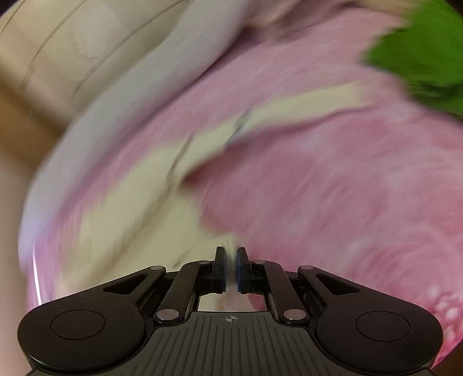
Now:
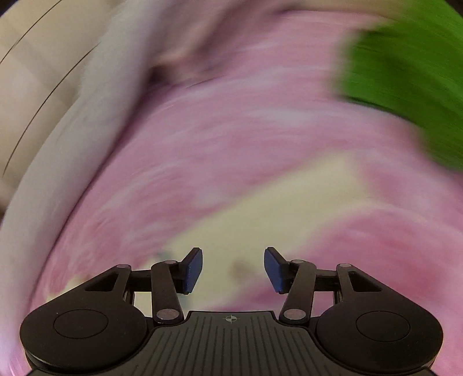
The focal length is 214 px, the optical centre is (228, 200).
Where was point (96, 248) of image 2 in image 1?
[193, 123]
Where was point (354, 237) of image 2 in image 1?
[358, 132]
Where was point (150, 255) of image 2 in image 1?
[239, 126]
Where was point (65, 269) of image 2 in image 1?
[155, 140]
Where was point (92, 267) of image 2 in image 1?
[186, 135]
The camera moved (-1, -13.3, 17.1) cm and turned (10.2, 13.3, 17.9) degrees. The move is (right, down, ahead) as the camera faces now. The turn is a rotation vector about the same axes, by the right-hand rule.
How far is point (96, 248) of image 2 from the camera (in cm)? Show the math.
Same point in image 1: (193, 123)
Lens distortion: too large to triangulate
Depth by eye: about 31.3 cm
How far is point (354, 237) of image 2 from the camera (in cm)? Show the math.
Same point in image 1: (358, 132)
Lens distortion: too large to triangulate
Depth by eye: about 16.0 cm
